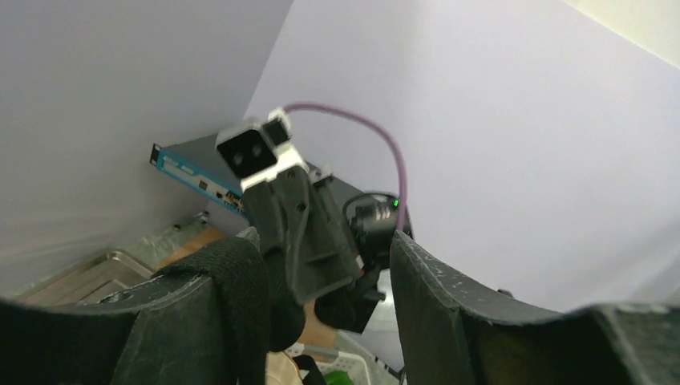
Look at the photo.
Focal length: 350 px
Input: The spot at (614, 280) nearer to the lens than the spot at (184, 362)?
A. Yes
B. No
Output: B
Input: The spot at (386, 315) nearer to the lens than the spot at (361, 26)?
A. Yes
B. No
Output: A
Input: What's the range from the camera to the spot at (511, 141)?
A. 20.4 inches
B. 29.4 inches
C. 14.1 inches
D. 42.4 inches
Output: B
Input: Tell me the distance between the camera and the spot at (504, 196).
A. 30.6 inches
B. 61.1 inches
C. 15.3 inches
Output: A
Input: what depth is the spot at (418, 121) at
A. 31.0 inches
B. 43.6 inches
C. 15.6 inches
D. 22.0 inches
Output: A
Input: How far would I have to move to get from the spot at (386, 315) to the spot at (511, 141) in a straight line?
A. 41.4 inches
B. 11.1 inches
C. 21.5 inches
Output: C
